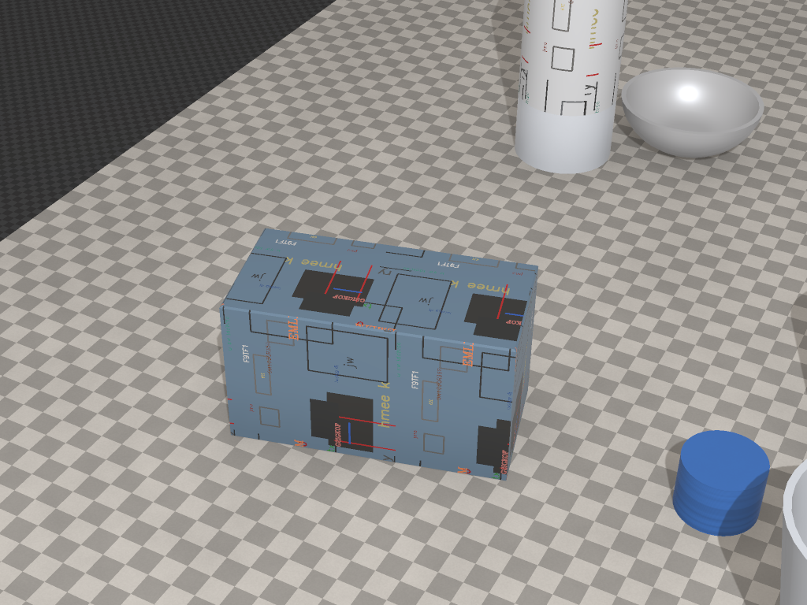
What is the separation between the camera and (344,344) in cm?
57.4

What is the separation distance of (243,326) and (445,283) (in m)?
0.09

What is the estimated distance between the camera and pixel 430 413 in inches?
23.09

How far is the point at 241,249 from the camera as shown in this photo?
74.7cm

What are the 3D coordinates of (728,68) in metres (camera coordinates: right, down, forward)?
(0.227, -0.163, 0.932)

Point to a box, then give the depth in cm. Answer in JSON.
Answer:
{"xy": [380, 351], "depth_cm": 57.2}

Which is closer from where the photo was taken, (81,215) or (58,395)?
(58,395)

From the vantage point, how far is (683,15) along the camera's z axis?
100.2 centimetres

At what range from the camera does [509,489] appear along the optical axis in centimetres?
59.7

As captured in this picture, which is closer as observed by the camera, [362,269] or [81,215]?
[362,269]

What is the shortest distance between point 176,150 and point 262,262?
255 millimetres

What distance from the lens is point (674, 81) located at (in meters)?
0.87

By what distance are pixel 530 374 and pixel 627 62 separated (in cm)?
35.7

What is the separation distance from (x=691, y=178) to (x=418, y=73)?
0.704ft

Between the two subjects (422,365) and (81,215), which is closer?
(422,365)

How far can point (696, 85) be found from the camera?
86.6 cm

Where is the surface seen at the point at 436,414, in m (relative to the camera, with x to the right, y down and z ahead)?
(0.014, 0.049, 0.586)

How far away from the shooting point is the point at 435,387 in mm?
577
